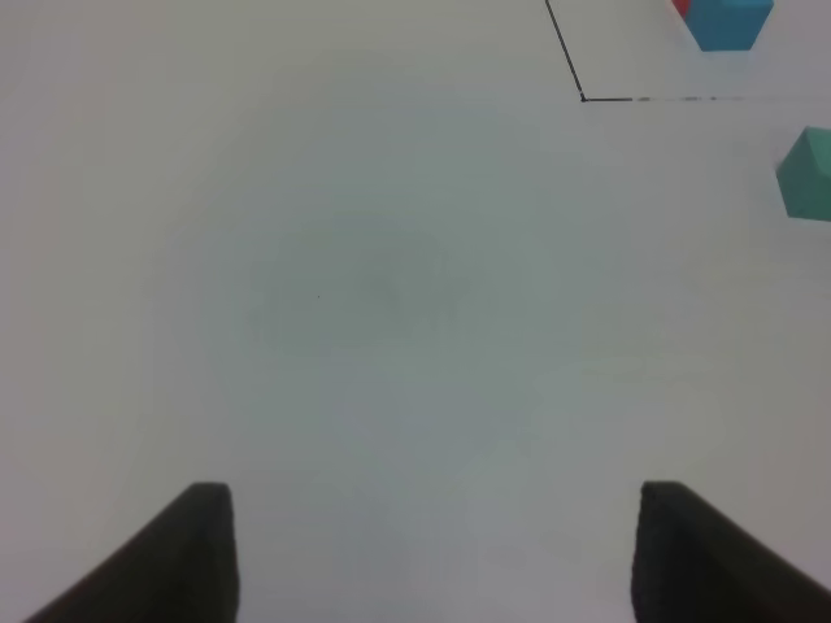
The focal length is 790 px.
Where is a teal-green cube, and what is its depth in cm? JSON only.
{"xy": [803, 174], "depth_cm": 49.5}
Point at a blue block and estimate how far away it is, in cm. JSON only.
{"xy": [722, 25], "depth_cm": 57.1}
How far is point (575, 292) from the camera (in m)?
0.445
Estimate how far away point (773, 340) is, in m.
0.438
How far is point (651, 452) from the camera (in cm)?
39.1
